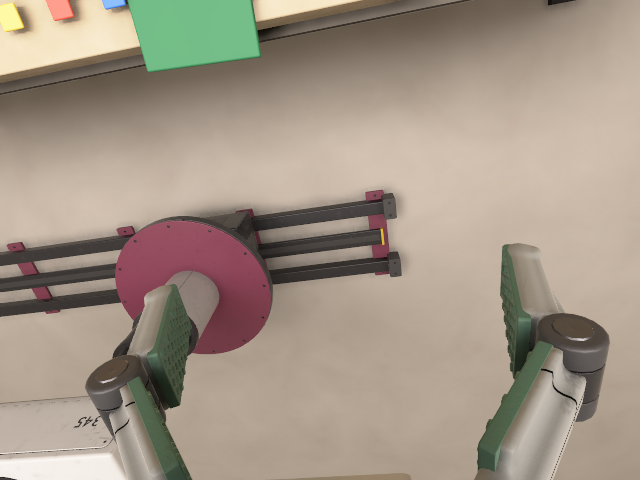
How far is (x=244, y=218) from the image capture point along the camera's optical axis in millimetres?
1091

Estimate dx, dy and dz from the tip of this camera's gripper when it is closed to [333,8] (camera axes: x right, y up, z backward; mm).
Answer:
(7, 250, -194)

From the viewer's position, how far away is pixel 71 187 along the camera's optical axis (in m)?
1.226

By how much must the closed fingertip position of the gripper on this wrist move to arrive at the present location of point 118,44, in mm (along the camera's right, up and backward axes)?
(-213, 222, -208)

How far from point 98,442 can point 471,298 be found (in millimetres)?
1219

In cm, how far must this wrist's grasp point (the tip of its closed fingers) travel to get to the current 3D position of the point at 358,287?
119.3

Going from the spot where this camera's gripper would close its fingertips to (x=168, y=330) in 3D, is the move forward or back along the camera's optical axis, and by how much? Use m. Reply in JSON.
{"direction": "back", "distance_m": 0.024}

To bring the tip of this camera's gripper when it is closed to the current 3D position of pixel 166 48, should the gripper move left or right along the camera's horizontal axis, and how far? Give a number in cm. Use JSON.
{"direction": "left", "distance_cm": 16.1}

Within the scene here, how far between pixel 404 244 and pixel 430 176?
0.251m

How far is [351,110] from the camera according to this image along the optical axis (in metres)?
1.074

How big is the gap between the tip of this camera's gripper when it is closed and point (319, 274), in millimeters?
1119

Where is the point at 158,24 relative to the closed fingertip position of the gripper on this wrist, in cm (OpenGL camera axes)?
(-16.5, 23.2, -19.1)

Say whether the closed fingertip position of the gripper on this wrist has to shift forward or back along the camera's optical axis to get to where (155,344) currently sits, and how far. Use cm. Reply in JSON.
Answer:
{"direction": "back", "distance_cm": 3.7}

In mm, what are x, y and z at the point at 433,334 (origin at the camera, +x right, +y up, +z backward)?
(448, -373, -1403)

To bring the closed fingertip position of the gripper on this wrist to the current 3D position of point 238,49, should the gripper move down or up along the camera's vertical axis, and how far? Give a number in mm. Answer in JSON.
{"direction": "up", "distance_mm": 211}

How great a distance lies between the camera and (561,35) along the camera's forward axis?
0.966m

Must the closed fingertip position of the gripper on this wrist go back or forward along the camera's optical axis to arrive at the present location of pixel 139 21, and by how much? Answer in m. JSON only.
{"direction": "forward", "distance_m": 0.191}

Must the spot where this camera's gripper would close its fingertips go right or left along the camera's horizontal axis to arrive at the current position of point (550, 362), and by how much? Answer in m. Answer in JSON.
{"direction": "right", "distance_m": 0.050}

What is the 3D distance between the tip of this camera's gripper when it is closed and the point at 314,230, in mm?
1089

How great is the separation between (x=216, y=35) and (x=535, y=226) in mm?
1193
